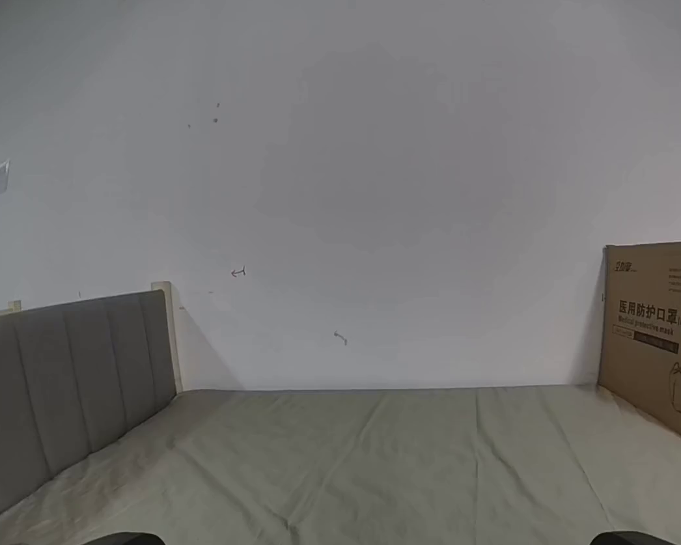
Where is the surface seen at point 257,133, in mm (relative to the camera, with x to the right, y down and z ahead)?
(-279, -474, 1191)

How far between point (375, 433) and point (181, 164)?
3.547ft

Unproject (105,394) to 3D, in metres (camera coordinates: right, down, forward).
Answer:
(-0.605, 0.273, 0.787)

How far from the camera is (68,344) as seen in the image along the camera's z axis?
69.4 centimetres

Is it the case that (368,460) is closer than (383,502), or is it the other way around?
(383,502)

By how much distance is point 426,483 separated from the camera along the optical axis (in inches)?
21.54

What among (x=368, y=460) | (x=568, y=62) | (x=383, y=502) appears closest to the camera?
(x=383, y=502)

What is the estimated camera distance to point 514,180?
1.11m

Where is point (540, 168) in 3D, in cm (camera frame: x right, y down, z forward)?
(64.6, -37.7, 109.7)

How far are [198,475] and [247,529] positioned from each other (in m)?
0.21

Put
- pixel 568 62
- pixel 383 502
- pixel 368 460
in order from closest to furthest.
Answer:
pixel 383 502 < pixel 368 460 < pixel 568 62

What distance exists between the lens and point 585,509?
0.40 meters

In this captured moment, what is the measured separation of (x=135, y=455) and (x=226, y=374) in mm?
526

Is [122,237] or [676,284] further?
[122,237]

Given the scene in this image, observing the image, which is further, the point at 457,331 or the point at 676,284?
the point at 457,331

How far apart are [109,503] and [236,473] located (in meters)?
0.25

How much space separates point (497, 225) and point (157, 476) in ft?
3.75

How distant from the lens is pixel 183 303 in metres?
1.21

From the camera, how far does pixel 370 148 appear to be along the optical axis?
1154mm

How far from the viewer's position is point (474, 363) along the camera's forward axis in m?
1.12

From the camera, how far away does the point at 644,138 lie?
1044 millimetres

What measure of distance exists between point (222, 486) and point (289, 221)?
0.82 metres

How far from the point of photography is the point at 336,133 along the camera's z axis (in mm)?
1165
